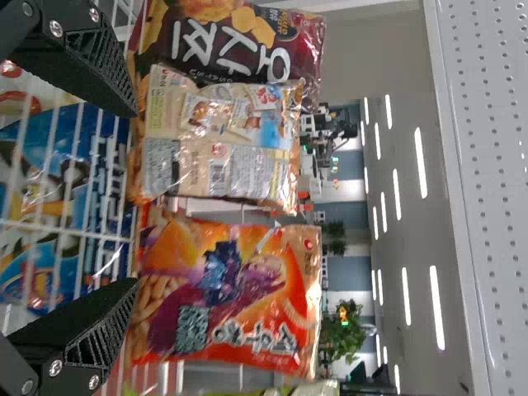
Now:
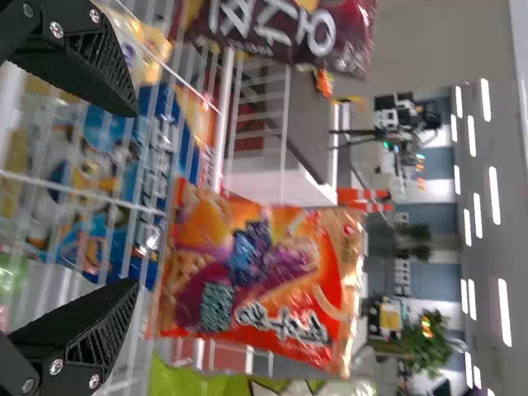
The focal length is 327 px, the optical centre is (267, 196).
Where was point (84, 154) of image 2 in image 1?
[25, 176]
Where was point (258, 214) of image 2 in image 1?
[227, 234]
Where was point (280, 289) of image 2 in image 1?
[253, 306]
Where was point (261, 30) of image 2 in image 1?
[221, 59]
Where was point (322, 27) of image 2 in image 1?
[278, 60]
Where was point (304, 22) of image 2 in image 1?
[263, 55]
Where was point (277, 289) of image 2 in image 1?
[250, 306]
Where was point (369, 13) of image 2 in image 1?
[317, 49]
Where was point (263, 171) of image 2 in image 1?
hidden
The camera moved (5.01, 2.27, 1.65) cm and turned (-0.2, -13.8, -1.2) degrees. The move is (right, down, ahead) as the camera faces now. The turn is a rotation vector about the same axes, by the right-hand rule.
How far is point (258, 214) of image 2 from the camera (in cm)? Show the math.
Same point in image 1: (227, 234)
Lens distortion: small
With the camera's turn undone = (227, 234) rotated by (0.2, 13.8, 1.2) degrees = (305, 233)
Disparity in x = 305 - 258 = 47 px
Pixels from centre = 305 - 267 = 38 px
Depth = (focal length × move right - pixels from centre × move ahead) / disparity = (327 × 5.01 - 38 × 1.65) / 47 = (1638.27 - 62.7) / 47 = 1575.57 / 47 = 33.5 cm
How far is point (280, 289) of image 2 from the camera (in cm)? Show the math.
Same point in image 1: (253, 306)
Lens distortion: small
With the camera's turn undone = (253, 306) rotated by (0.2, 13.8, 1.2) degrees = (330, 307)
Disparity in x = 330 - 280 = 50 px
Pixels from centre = 330 - 267 = 63 px
Depth = (focal length × move right - pixels from centre × move ahead) / disparity = (327 × 5.01 - 63 × 1.65) / 50 = (1638.27 - 103.95) / 50 = 1534.32 / 50 = 30.7 cm
